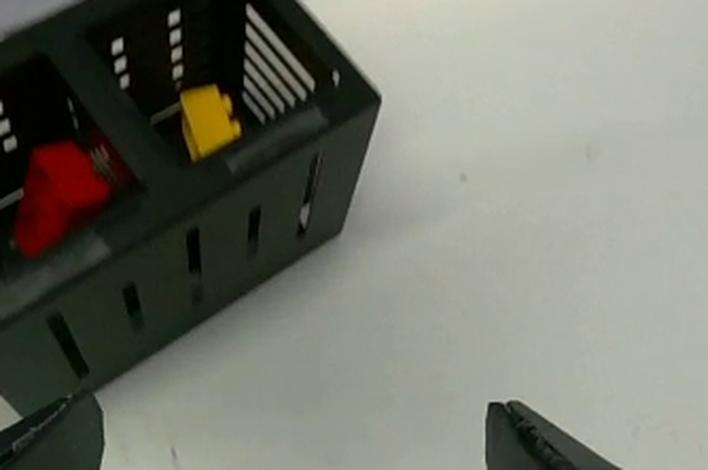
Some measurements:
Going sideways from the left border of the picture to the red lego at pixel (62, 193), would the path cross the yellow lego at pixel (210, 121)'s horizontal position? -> No.
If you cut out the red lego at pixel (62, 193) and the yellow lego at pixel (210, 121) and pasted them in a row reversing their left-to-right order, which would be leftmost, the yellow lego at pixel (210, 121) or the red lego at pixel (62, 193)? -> The yellow lego.
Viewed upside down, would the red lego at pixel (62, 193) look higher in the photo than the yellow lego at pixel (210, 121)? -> Yes.
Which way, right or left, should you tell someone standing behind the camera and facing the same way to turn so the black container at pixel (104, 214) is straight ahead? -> Left.
